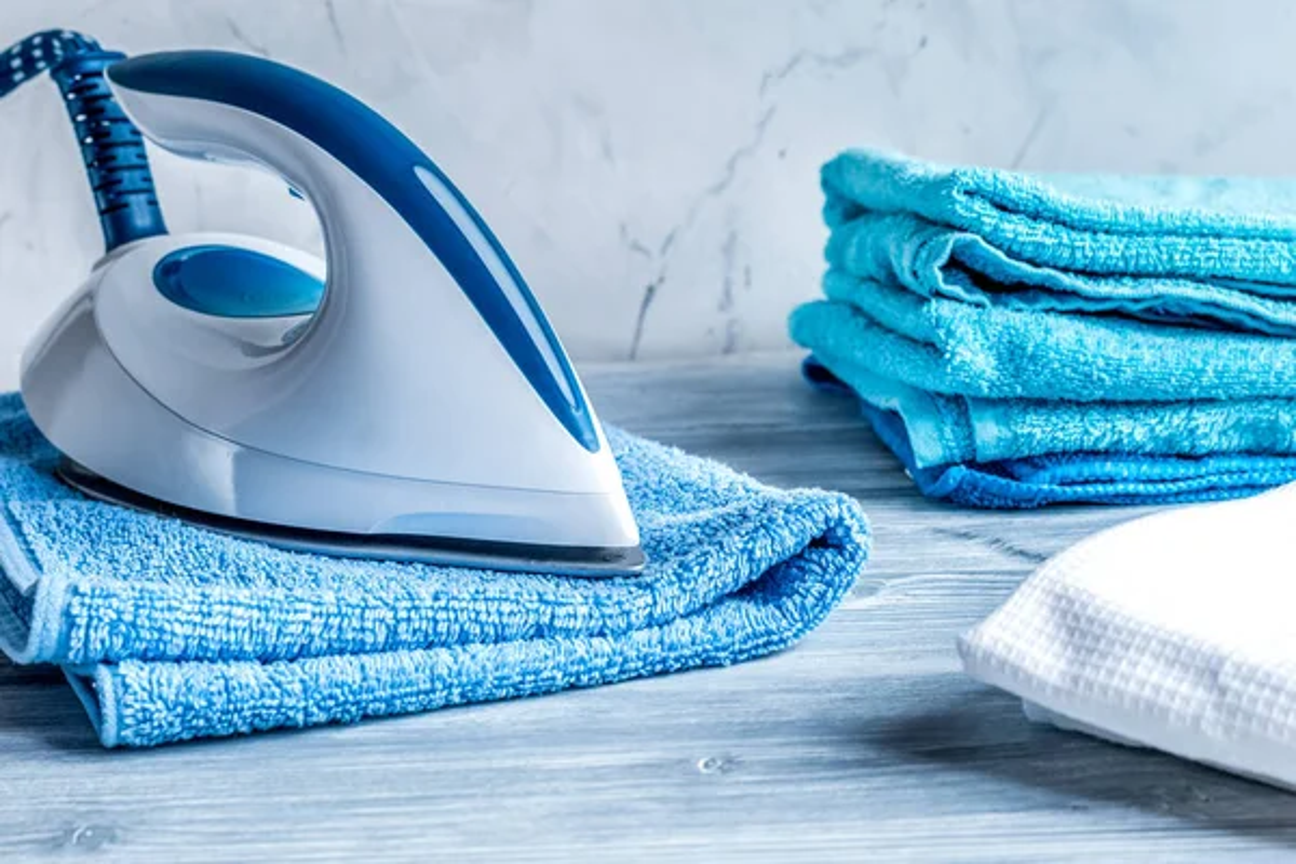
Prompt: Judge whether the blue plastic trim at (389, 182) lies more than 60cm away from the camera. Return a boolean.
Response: true

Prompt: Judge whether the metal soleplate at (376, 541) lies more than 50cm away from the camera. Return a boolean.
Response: true

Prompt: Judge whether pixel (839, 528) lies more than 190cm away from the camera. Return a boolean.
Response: false

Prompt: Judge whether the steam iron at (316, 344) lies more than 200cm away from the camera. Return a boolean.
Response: false

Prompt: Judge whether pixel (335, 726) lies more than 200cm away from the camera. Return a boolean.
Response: false

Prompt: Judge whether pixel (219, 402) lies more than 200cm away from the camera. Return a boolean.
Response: false

